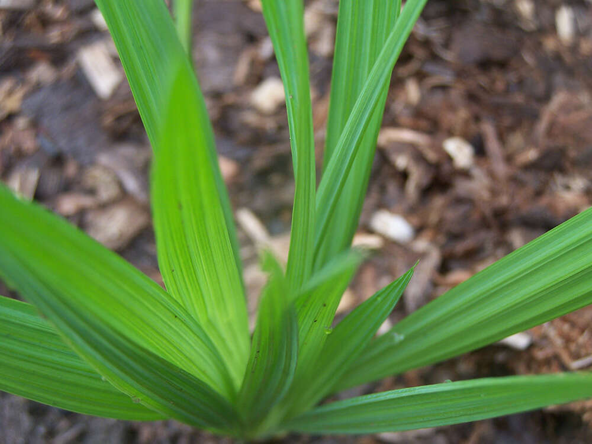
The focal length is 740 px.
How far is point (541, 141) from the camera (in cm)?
40.0
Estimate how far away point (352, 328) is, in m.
0.260
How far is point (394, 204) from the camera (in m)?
0.390
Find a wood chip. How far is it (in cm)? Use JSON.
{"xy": [116, 223], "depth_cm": 37.5}
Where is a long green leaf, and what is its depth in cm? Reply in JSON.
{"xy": [196, 227], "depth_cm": 22.8}
